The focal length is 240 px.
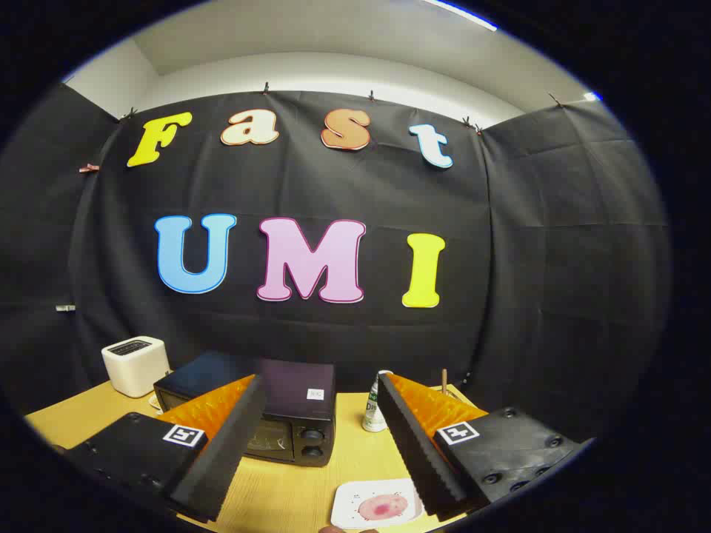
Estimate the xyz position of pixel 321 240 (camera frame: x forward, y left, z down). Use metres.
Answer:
(0.798, 0.113, -0.098)

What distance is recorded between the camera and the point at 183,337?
26.71 inches

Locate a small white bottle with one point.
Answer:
(375, 411)

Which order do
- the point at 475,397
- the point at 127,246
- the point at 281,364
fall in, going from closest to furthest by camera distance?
the point at 281,364 → the point at 127,246 → the point at 475,397

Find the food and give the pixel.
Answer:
[383,508]

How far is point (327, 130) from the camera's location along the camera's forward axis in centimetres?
81.9

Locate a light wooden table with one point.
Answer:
(281,495)

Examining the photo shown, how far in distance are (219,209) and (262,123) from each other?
1.493 feet

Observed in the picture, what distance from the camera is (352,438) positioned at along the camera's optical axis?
1.395ft

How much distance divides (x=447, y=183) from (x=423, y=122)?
37.7 cm

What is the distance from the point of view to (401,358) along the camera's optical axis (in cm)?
84.2

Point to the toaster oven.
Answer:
(288, 414)

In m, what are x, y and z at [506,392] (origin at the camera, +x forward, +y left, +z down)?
(0.757, -0.683, 0.604)

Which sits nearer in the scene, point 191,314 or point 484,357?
point 191,314

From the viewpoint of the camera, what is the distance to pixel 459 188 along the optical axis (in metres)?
0.926

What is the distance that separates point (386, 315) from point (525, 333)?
1.998 feet

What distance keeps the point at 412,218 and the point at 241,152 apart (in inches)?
27.69

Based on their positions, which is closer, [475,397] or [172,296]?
[172,296]

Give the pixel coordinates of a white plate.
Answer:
(348,510)

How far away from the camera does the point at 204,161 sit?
0.717 metres

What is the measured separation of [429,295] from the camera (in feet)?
2.865

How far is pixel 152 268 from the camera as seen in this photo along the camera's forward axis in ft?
2.168

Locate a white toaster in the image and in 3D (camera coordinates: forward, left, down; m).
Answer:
(135,365), at (0.388, 0.579, 0.303)
